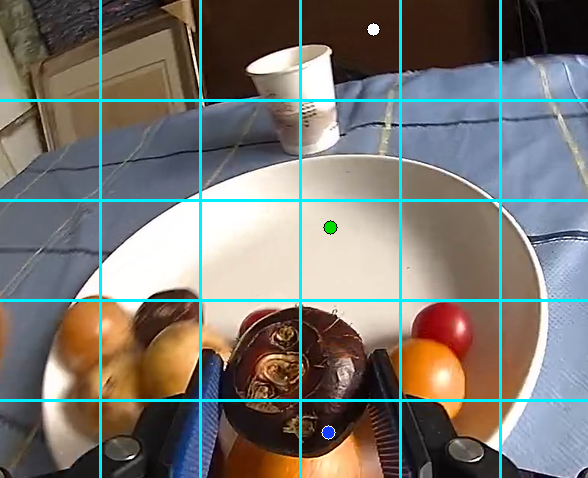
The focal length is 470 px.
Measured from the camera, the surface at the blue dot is 4.1 inches away.
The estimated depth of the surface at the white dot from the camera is 43.3 inches.
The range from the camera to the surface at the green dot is 11.8 inches.
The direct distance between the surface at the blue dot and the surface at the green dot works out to 8.0 inches.
